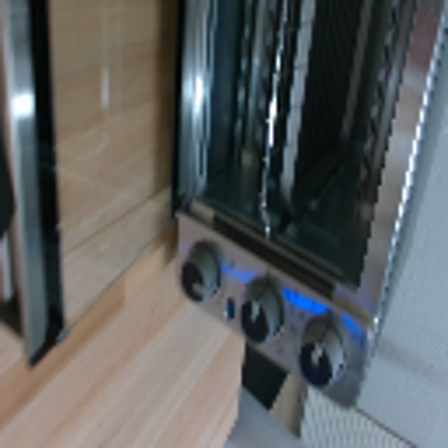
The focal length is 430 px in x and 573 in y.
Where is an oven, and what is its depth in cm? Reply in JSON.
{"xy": [302, 124], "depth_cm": 38.8}
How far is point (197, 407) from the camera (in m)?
0.637
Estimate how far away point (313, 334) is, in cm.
36.4
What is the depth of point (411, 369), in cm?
99.7
